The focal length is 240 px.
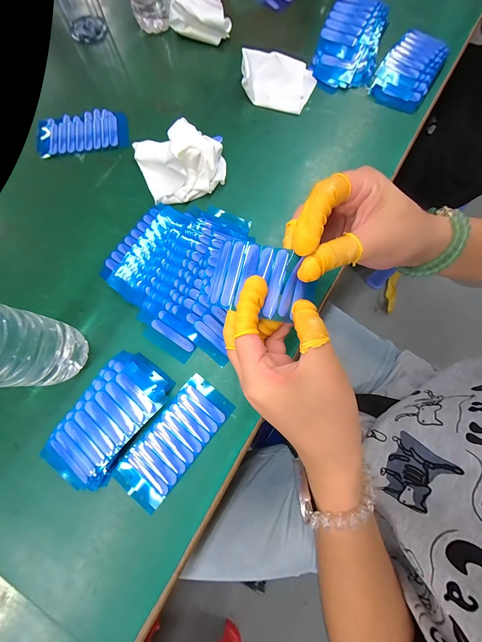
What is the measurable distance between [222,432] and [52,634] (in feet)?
0.70

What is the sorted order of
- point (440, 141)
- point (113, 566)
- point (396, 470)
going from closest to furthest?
point (113, 566) → point (396, 470) → point (440, 141)

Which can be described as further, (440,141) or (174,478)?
(440,141)

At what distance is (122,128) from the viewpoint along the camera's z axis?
334 millimetres

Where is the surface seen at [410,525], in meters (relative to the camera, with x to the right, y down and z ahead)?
(0.140, 0.169, 0.198)

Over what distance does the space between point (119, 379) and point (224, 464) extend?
0.13m

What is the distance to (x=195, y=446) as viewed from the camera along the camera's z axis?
237 millimetres

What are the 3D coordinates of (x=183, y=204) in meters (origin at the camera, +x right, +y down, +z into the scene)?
(-0.073, -0.148, 0.305)

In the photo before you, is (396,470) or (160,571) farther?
(396,470)

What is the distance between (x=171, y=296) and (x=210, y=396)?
4.41 inches

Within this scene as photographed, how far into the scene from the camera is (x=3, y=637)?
205mm

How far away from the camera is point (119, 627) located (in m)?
0.21

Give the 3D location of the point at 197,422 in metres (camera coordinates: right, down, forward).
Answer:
(-0.044, 0.103, 0.243)

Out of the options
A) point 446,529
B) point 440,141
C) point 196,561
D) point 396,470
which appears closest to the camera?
point 446,529

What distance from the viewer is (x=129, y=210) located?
30.8cm

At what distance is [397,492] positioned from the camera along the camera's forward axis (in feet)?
0.77

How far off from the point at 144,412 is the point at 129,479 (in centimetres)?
6.9

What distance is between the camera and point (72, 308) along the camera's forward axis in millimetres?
276

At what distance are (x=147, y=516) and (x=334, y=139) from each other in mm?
498

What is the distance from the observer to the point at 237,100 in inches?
13.79

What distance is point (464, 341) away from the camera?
28.75 inches

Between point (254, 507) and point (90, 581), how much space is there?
20.9 cm
